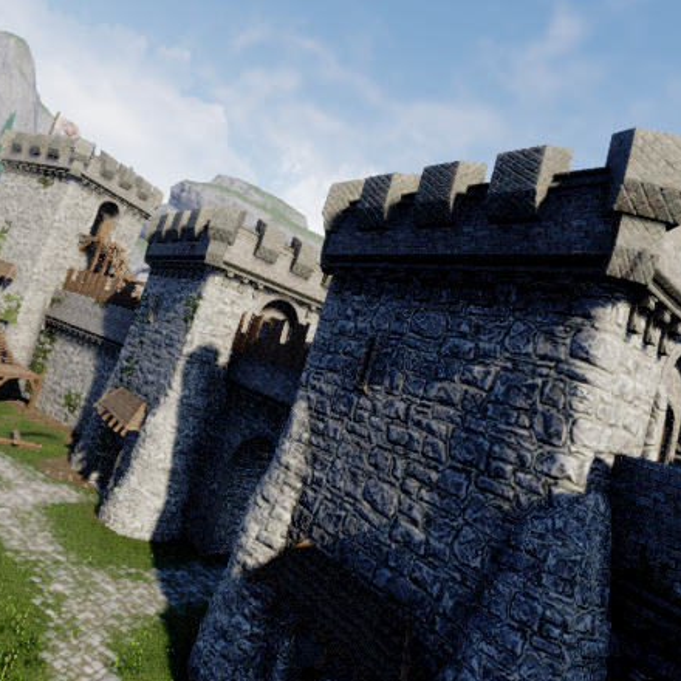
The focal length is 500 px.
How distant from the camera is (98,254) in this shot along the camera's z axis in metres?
43.8

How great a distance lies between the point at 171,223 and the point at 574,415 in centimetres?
2704

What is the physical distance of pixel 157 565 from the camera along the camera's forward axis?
891 inches

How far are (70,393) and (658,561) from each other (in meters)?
39.9

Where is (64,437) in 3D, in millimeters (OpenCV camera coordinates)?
(-20104, 6882, 35701)

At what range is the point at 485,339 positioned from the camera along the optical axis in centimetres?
1293

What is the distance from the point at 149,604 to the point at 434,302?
15.8 m

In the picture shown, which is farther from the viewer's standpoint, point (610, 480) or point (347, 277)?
point (347, 277)

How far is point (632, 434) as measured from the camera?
12.2m

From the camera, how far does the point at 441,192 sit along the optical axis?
13.9 metres

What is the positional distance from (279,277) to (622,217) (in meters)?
20.0

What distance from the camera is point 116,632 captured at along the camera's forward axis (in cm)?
1721

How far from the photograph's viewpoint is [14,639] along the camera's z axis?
15215 millimetres

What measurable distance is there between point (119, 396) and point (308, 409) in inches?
681

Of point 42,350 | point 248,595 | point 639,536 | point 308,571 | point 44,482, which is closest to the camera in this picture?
point 639,536

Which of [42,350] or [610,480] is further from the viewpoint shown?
[42,350]

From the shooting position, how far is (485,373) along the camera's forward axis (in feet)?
41.6

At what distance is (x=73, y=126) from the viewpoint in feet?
160

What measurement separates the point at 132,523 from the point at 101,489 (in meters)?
6.02

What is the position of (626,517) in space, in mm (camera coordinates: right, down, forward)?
(5988, 3662, 11194)

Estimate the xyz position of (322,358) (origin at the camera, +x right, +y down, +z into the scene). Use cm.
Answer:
(-65, 54, 1737)

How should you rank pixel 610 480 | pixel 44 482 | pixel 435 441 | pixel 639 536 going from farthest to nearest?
pixel 44 482, pixel 435 441, pixel 610 480, pixel 639 536

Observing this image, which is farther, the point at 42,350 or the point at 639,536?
the point at 42,350
